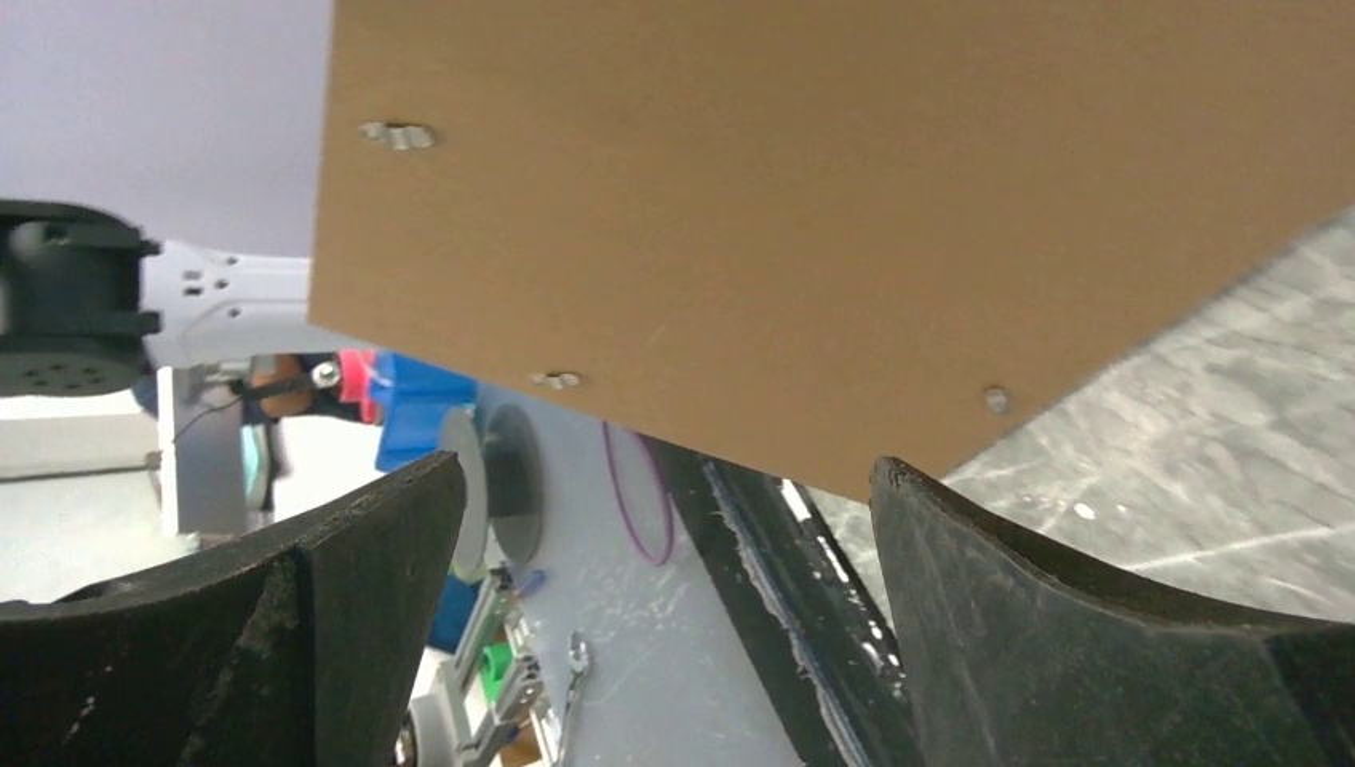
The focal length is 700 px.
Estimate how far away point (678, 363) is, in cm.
30.4
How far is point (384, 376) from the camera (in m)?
0.956
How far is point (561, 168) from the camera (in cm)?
22.9
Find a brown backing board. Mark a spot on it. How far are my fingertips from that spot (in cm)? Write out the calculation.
Where the fingertips would meet: pixel (663, 467), depth ~ 14.9 cm
Brown backing board: pixel (806, 214), depth ~ 24.1 cm
Ahead = object depth - fingertip depth = 24.1 - 14.9 = 9.2 cm
Right of the fingertips ~ 4.6 cm
Down from the fingertips ~ -7.6 cm
Straight-line distance = sqrt(ahead**2 + right**2 + down**2) = sqrt(9.2**2 + 4.6**2 + (-7.6)**2) = 12.8 cm
